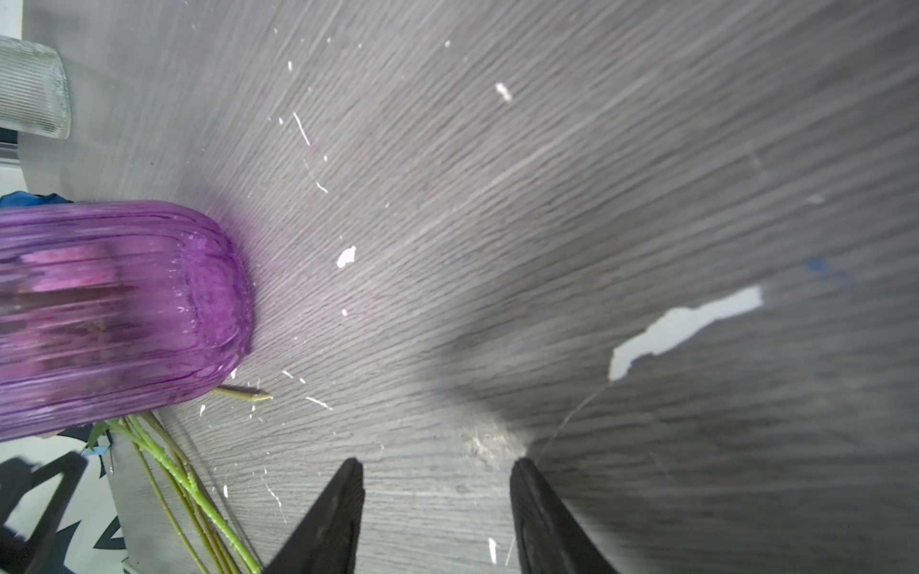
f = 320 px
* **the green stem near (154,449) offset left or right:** Left by 24 cm
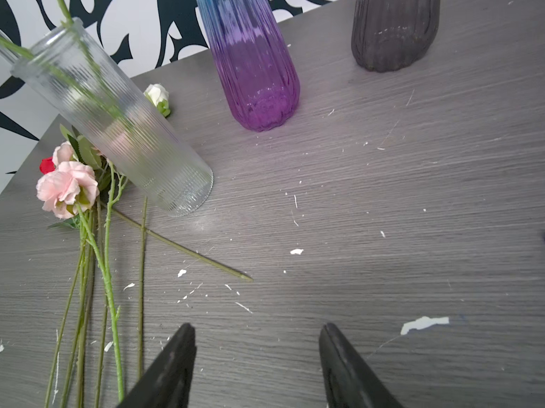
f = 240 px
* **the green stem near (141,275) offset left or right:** Left by 14 cm
